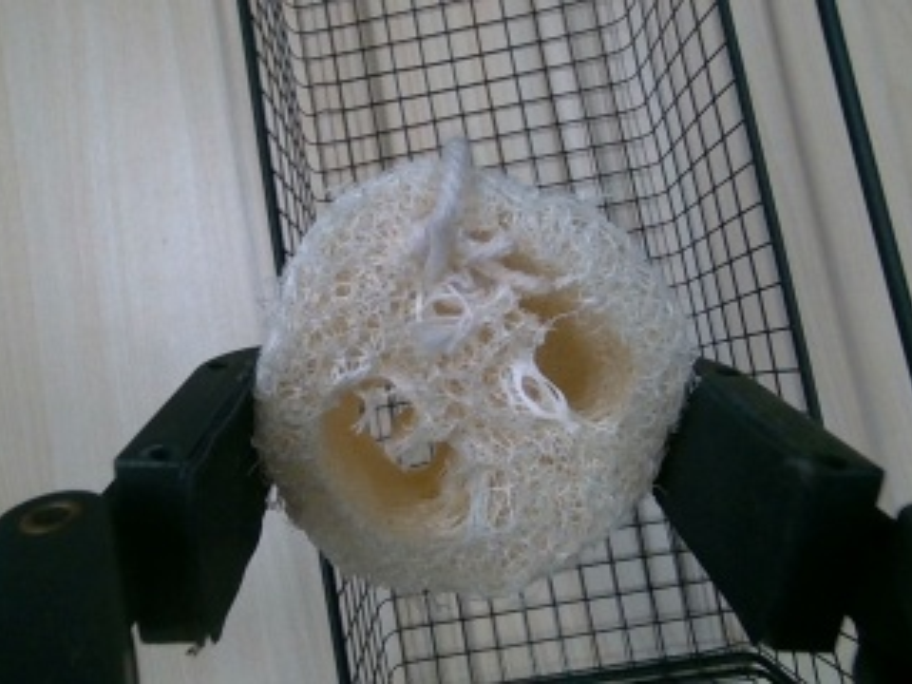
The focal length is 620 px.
Relative to the camera, the loofah sponge at (480,349) sits at a depth of 7.9 centimeters.
Measured across, the loofah sponge at (480,349) comes to 5.6 centimeters.
